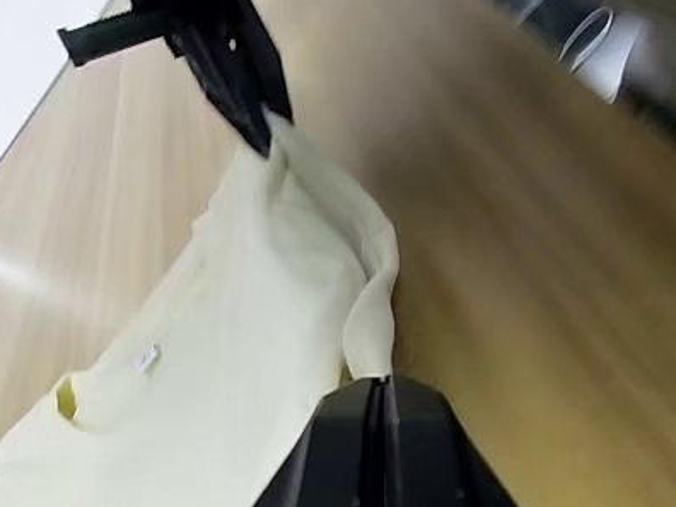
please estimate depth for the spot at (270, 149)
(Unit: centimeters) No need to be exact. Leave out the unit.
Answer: 24
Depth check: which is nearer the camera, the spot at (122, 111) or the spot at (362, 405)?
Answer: spot at (362, 405)
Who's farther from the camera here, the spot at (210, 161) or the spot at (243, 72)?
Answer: spot at (210, 161)
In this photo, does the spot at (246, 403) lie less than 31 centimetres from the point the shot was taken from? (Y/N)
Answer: Y.
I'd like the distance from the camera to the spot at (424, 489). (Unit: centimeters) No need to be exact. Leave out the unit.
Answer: 6
